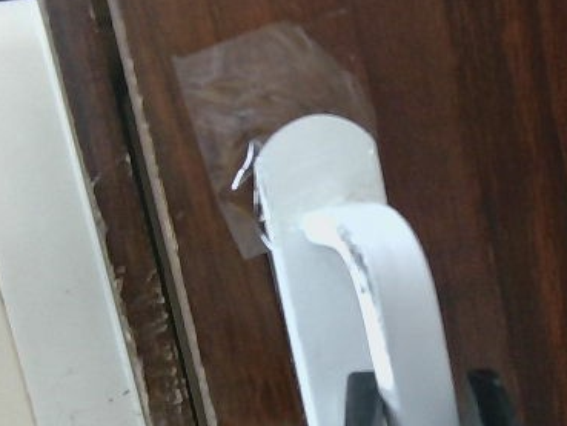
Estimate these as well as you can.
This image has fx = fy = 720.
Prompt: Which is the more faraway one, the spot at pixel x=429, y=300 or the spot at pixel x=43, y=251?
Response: spot at pixel x=43, y=251

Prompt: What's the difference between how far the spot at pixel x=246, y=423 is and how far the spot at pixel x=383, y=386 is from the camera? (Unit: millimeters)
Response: 50

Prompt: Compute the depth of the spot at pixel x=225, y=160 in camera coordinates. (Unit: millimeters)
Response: 177

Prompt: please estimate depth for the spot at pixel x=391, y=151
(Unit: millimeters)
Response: 187

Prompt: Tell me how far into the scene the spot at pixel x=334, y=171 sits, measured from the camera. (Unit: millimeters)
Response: 173

